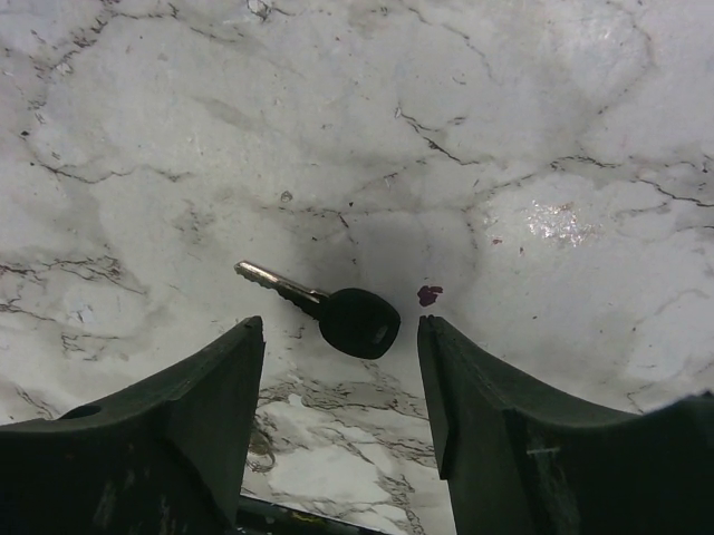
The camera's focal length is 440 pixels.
1. If I'm looking through this camera, how far away is the surface at 403,365? A rough figure will do.
0.17 metres
2. How far is the surface at 584,167 from where the picture was taken? A rough figure will do.
0.13 metres
3. How far away does the surface at 687,494 sit from the point where this was shot? A rough figure will do.
0.03 metres
